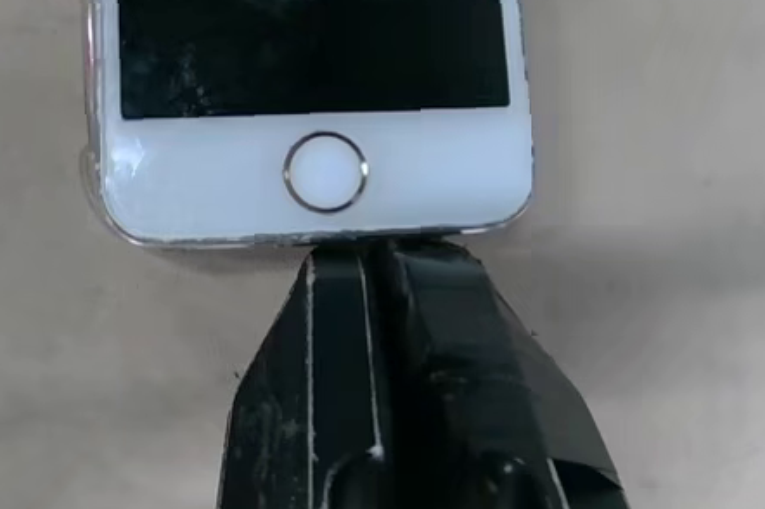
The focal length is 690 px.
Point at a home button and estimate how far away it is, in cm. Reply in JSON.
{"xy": [326, 172], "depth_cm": 8.7}
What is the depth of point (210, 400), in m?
0.097
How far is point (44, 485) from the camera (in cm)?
9.4
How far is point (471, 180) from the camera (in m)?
0.090
